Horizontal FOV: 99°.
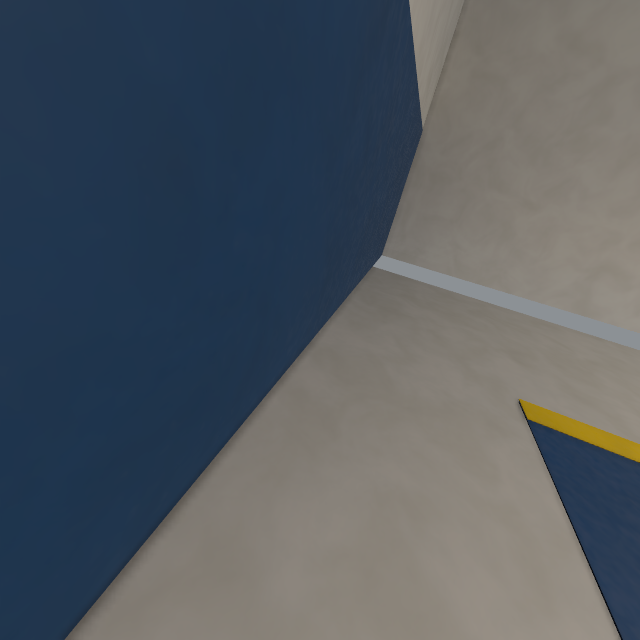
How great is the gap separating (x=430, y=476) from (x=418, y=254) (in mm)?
3454

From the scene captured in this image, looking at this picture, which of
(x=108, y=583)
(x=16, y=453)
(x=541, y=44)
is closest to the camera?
(x=16, y=453)

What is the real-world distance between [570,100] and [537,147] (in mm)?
449

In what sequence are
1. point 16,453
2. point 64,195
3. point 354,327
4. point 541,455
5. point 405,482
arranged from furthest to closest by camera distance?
point 354,327 → point 541,455 → point 405,482 → point 16,453 → point 64,195

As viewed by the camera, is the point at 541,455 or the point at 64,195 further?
the point at 541,455

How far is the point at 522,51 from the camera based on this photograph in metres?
2.845

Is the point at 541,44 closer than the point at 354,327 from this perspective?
No

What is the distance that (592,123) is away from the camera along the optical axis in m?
2.871

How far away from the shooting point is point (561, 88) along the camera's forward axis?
285.1 centimetres

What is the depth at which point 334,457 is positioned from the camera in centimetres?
101.9

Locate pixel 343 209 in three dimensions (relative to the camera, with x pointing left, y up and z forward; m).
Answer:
(-0.114, 0.538, 1.326)

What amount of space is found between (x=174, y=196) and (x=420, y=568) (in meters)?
1.091

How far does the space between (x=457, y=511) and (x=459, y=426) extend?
43.7 cm

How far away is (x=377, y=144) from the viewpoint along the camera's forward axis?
4.934 feet

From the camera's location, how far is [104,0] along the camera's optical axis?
0.891 ft

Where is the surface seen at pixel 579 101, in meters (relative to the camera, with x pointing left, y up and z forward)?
(-2.706, 2.278, 2.843)

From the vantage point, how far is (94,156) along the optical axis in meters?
0.309

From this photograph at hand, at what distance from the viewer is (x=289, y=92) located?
1.981ft

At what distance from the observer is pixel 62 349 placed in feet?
1.146

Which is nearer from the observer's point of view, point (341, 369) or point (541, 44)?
point (341, 369)

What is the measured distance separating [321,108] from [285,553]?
4.037 feet

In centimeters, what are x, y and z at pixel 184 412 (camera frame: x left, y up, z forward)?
(32.7, -22.3, 65.8)

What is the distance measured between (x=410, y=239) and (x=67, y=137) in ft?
13.357
